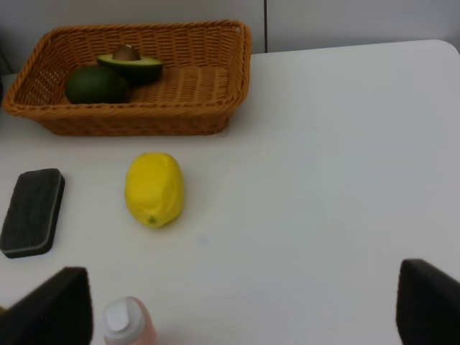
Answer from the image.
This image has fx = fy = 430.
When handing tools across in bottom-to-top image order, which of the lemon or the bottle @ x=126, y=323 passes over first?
the bottle
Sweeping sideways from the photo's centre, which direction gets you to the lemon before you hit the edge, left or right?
left
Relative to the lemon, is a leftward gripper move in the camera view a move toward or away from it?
toward
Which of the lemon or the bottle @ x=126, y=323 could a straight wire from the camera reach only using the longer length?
the lemon
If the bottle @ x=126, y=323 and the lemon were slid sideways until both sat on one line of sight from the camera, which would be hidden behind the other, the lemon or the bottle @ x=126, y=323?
the lemon
